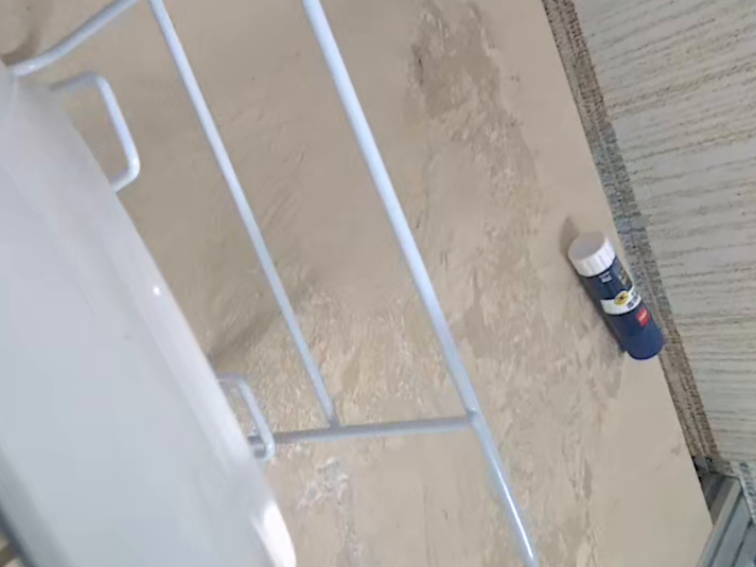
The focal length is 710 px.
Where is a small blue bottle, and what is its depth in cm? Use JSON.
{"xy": [593, 257], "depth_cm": 44.8}
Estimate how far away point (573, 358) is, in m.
0.461
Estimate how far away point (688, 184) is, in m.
0.522
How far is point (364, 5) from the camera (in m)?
0.359
